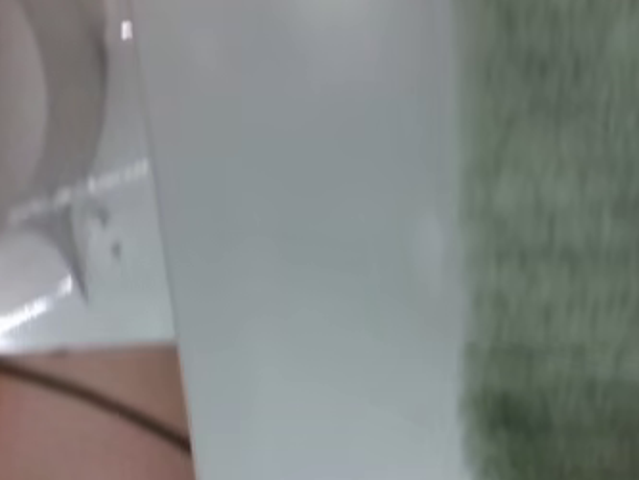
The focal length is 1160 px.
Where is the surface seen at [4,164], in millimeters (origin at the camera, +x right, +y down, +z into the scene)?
(-173, -41, 658)

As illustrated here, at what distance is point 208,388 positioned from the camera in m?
0.236

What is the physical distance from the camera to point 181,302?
23.3cm

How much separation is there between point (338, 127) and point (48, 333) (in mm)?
595

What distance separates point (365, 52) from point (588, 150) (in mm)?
43

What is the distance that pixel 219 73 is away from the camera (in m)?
0.219

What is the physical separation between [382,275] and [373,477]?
43mm

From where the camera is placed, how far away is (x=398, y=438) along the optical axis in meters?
0.230

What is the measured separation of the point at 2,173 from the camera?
65.8 cm

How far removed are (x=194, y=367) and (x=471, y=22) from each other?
8.8 cm

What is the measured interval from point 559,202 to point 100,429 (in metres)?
1.007

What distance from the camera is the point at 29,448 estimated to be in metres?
1.180

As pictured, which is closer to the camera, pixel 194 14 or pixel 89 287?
pixel 194 14

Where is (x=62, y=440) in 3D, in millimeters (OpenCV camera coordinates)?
(-257, 201, 1170)

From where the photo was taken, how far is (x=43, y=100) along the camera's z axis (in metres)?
0.659

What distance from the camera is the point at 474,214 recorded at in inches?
8.29

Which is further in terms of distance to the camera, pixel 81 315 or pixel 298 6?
pixel 81 315

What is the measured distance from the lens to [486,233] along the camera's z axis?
21.1cm

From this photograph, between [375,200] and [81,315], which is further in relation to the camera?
[81,315]

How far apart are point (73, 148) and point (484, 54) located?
495 millimetres

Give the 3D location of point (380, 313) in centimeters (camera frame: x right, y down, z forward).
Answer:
(1.2, 1.4, 22.3)
